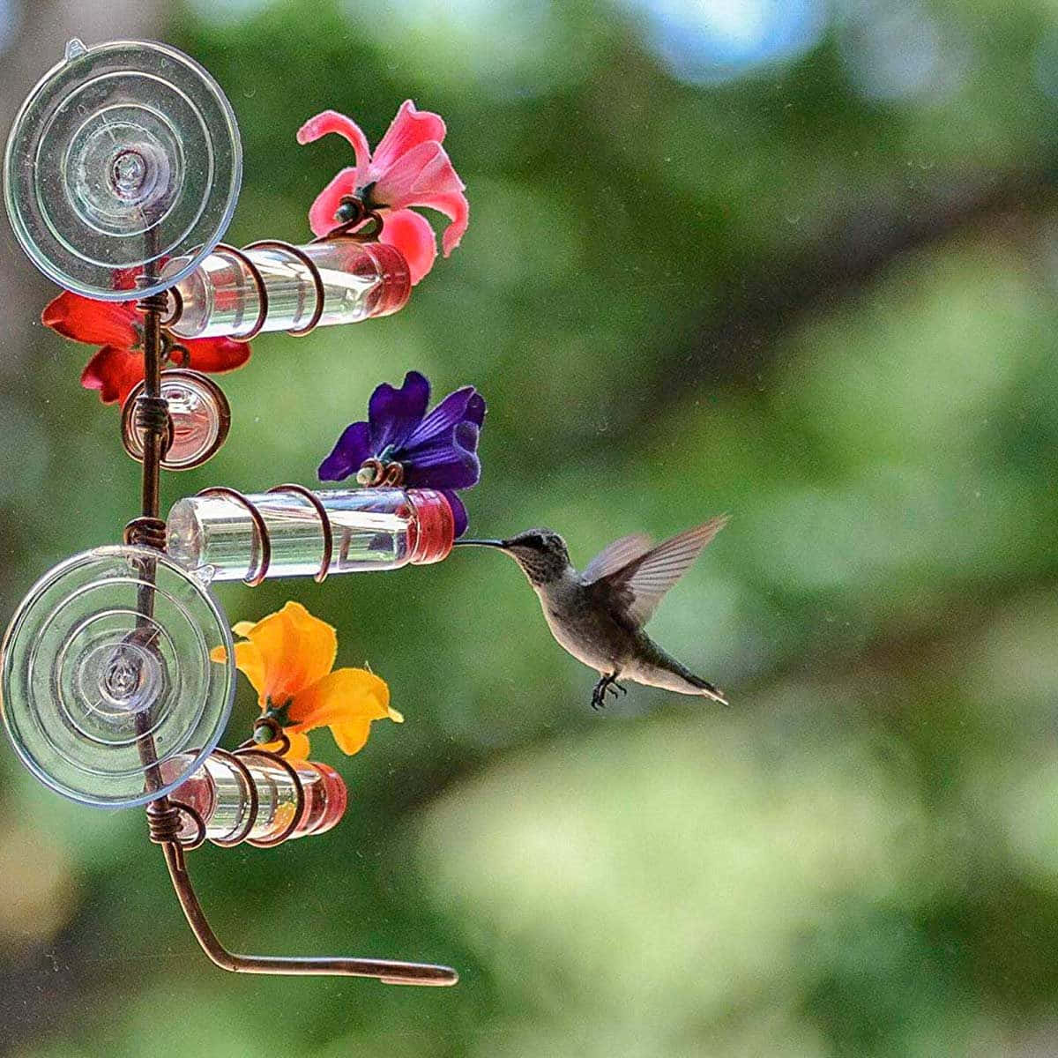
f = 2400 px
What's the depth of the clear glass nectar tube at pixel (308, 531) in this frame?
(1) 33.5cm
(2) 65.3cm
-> (2)
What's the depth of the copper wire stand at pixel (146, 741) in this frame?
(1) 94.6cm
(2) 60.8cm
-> (2)
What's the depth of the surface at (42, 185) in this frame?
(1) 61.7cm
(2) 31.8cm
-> (1)
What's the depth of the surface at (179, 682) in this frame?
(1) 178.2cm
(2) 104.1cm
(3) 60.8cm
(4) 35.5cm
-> (3)
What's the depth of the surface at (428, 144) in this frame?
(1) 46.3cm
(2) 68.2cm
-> (2)
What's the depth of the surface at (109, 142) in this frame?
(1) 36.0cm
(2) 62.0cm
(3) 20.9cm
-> (2)
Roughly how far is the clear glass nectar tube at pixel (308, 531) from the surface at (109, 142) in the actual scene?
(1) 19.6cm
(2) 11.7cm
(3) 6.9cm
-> (2)
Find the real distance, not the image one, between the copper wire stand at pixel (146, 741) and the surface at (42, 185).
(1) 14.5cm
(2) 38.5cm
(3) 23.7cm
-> (1)
